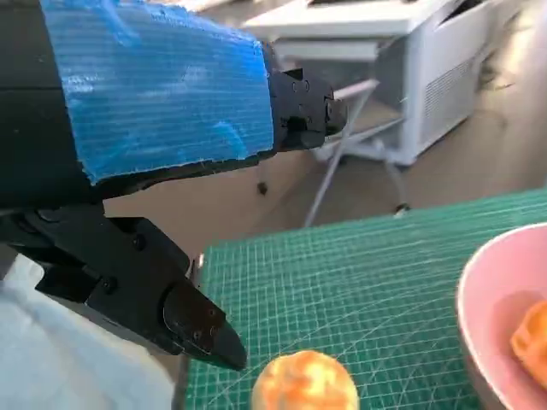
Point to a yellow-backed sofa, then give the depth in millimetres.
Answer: no yellow-backed sofa visible
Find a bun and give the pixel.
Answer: <305, 385>
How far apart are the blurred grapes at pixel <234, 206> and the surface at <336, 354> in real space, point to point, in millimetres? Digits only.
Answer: no blurred grapes visible
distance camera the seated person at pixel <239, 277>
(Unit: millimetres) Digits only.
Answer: not in this picture
